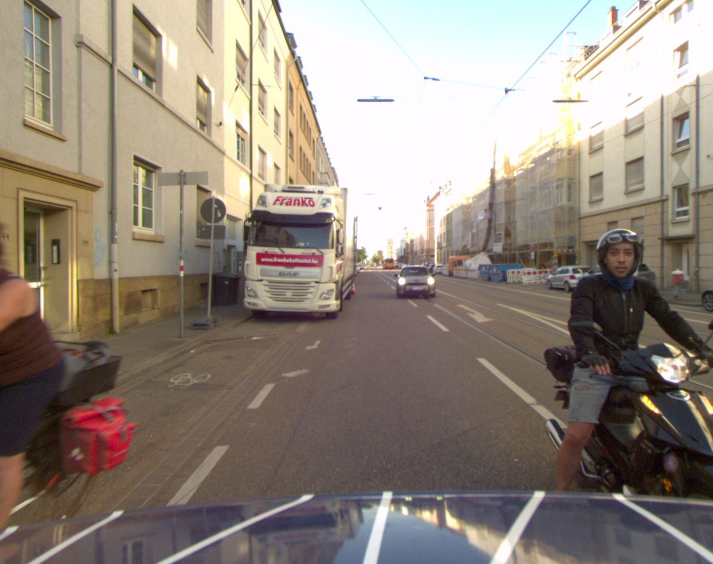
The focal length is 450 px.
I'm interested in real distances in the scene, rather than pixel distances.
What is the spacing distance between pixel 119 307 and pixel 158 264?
81.0 inches

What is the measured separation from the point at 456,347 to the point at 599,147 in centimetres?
2483

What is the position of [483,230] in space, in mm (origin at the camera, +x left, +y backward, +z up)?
(-14353, -49170, 5751)

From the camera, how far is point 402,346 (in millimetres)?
8922

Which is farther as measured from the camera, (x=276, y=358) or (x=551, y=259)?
(x=551, y=259)

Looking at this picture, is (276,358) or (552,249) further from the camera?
(552,249)

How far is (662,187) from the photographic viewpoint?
21332 millimetres

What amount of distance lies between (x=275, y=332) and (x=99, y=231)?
424 centimetres

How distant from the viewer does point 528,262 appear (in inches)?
1587

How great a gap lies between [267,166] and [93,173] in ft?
50.6

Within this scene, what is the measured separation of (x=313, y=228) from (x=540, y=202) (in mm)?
25966

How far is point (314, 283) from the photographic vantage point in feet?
38.1

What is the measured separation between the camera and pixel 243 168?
18.7m

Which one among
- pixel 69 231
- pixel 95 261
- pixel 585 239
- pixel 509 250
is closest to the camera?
pixel 69 231

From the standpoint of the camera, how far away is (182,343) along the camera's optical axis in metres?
9.16

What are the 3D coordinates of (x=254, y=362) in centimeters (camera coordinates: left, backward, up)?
(169, -784, -136)

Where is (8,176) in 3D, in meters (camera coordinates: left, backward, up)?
(4.97, -6.81, 1.53)

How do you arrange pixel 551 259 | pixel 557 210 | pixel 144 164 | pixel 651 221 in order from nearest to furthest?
1. pixel 144 164
2. pixel 651 221
3. pixel 557 210
4. pixel 551 259

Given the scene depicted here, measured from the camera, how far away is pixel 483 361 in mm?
7346

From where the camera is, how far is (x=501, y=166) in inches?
1661

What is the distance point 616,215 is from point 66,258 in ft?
88.8

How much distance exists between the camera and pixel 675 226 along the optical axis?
20.5 metres

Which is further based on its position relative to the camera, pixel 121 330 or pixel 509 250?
pixel 509 250
